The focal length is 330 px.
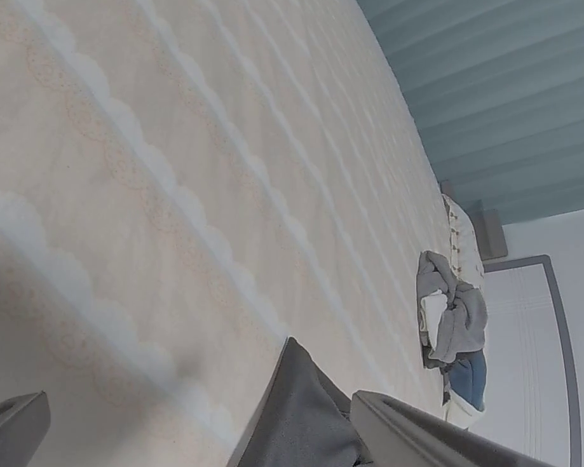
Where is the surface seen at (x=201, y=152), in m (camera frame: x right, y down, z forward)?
(-0.053, -0.049, 0.189)

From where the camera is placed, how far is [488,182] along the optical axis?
5.656 feet

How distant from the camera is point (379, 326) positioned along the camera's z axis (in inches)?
16.12

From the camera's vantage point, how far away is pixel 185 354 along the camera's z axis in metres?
0.150

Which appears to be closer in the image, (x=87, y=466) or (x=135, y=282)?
(x=87, y=466)

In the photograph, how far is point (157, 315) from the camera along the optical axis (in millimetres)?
141

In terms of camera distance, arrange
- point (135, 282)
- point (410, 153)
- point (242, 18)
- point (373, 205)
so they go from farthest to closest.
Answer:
point (410, 153) > point (373, 205) > point (242, 18) > point (135, 282)

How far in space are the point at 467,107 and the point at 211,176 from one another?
164.7 centimetres

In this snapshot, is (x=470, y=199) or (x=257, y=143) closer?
(x=257, y=143)

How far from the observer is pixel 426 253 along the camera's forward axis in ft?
2.339

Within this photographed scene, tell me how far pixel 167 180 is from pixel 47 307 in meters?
0.090

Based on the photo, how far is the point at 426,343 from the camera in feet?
2.016

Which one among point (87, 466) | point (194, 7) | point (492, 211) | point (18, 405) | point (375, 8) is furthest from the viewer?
point (492, 211)

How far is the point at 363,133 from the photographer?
51.9 cm

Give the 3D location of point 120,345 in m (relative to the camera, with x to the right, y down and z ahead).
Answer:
(-0.070, 0.048, 0.120)

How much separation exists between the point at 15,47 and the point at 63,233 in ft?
0.290

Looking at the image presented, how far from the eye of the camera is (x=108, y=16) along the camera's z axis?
145 millimetres

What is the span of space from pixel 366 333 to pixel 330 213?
14.2 centimetres

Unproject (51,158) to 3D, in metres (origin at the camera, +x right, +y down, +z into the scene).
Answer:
(-0.095, -0.032, 0.108)

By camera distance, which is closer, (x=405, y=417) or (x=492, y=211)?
(x=405, y=417)

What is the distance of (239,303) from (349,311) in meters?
0.169

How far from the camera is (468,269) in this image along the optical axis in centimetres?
120.8
